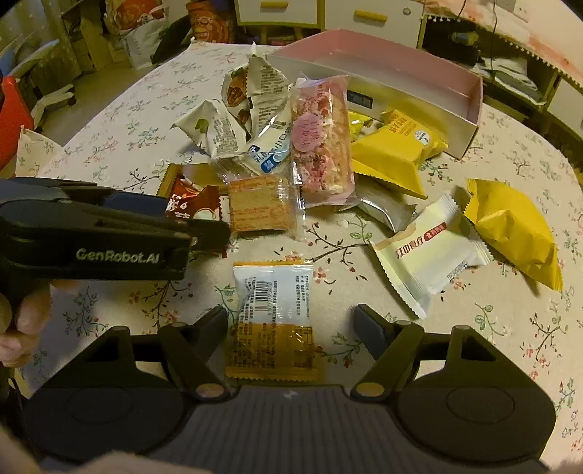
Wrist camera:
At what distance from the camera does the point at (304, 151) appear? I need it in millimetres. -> Depth: 174 millimetres.
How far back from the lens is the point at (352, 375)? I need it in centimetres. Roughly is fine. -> 14 centimetres.
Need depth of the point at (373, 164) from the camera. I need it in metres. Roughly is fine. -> Roughly 0.18 metres.
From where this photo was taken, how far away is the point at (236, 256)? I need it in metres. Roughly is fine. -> 0.19 metres, roughly.
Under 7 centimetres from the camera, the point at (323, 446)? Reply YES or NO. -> YES
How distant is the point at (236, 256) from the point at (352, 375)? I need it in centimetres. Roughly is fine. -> approx 11 centimetres
